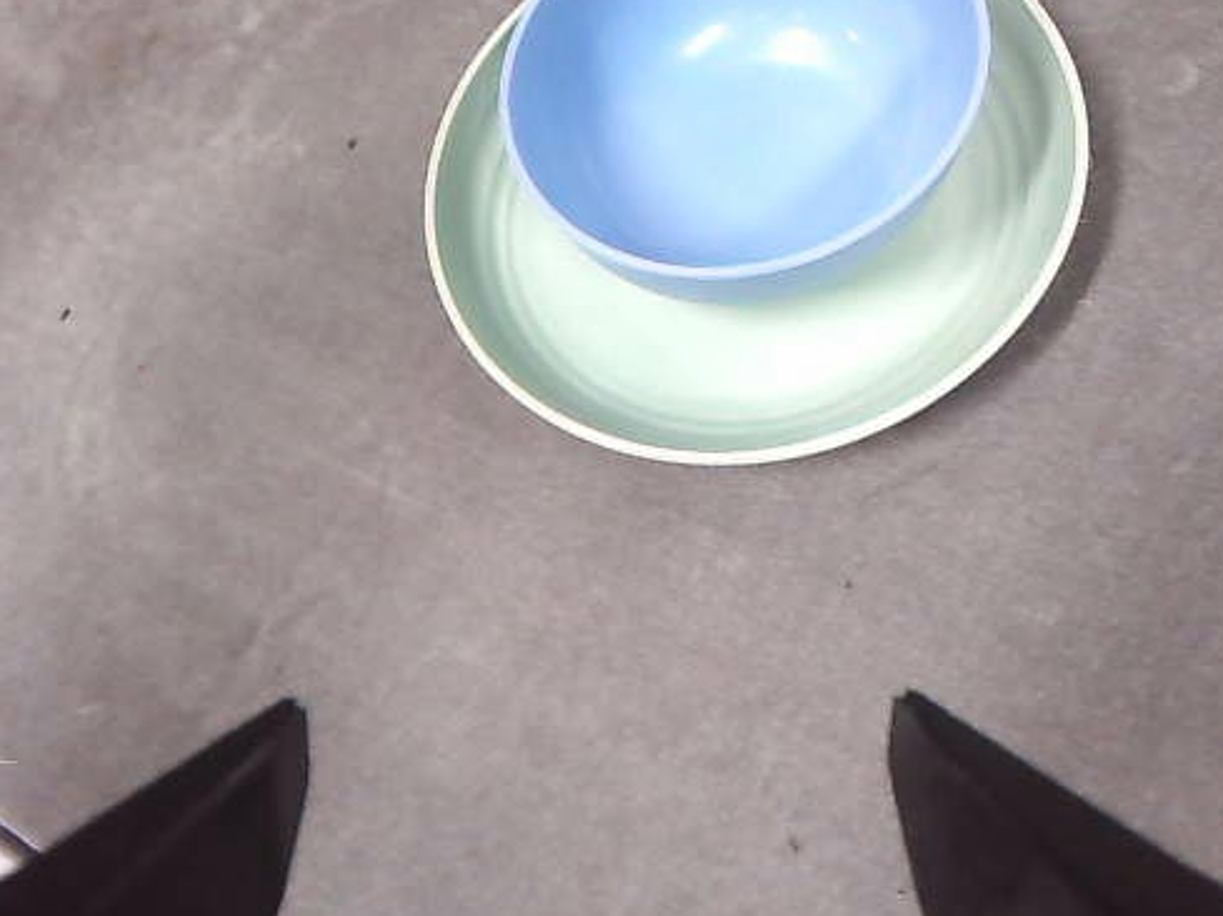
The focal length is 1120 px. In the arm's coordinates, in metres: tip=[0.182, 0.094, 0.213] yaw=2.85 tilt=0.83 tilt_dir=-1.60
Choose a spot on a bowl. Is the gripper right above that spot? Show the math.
Bowl: pixel (741, 68)
Spot straight below the gripper: (798, 876)
Error right in the image ≈ -0.002 m
Error up in the image ≈ 0.259 m
Image right, in the arm's axes = (cos(yaw), sin(yaw)) = (cos(2.85), sin(2.85)) = (-0.958, 0.287)
Image up, in the arm's axes = (-sin(yaw), cos(yaw)) = (-0.287, -0.958)
Move = error right * image right + error up * image up = -0.002 * (-0.958, 0.287) + 0.259 * (-0.287, -0.958) = (-0.072, -0.249) m
Target = tip + move = (0.182, 0.094) + (-0.072, -0.249) = (0.110, -0.155) m
Length of the move = sqrt((-0.072)^2 + (-0.249)^2) = 0.259 m
Lined up (within 0.02 m)? 0.259 >= 0.02, so no
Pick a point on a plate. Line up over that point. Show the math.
Plate: pixel (779, 366)
Spot straight below the gripper: (798, 876)
Error right in the image ≈ 0.005 m
Error up in the image ≈ 0.144 m
Image right, in the arm's axes = (cos(yaw), sin(yaw)) = (cos(2.85), sin(2.85)) = (-0.958, 0.287)
Image up, in the arm's axes = (-sin(yaw), cos(yaw)) = (-0.287, -0.958)
Move = error right * image right + error up * image up = 0.005 * (-0.958, 0.287) + 0.144 * (-0.287, -0.958) = (-0.046, -0.137) m
Target = tip + move = (0.182, 0.094) + (-0.046, -0.137) = (0.136, -0.043) m
Length of the move = sqrt((-0.046)^2 + (-0.137)^2) = 0.145 m
Lined up to begin with (within 0.02 m)? 0.145 >= 0.02, so no
